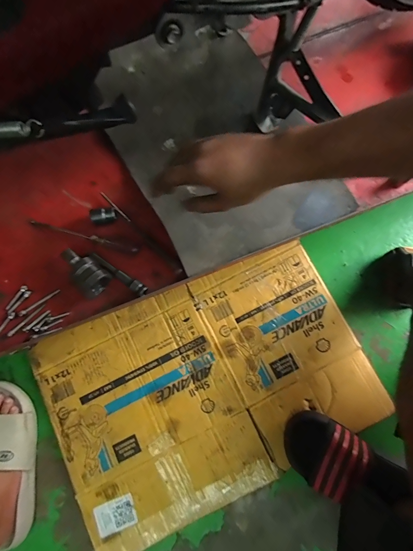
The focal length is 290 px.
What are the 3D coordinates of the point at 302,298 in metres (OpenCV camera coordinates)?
(0.196, 0.047, 0.593)

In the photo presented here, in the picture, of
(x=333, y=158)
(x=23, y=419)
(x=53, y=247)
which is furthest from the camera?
(x=23, y=419)

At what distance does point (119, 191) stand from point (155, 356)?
1.056 ft

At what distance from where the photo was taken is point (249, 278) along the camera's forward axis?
0.605m

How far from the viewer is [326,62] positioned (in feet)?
1.837

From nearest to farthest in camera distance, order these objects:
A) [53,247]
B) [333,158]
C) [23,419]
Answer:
[333,158], [53,247], [23,419]

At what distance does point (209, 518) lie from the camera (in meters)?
0.526

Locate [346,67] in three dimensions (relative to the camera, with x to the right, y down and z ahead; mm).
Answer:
(266, -396, 555)

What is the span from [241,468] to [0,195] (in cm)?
65.6

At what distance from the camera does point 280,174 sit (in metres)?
0.308

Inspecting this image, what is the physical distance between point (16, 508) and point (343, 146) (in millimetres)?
745

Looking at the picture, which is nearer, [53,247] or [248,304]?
[53,247]

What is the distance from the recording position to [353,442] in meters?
0.518

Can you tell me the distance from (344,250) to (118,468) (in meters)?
0.625

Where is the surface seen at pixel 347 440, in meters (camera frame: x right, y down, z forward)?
(0.251, 0.293, 0.517)

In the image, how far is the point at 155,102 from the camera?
549mm

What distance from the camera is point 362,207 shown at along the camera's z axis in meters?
0.492

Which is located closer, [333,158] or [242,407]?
[333,158]

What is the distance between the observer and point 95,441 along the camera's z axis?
55.3 centimetres

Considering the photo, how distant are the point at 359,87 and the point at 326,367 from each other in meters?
0.532

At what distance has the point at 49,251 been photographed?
0.498 meters

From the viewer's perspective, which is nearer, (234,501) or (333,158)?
(333,158)

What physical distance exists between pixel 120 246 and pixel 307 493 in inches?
21.74
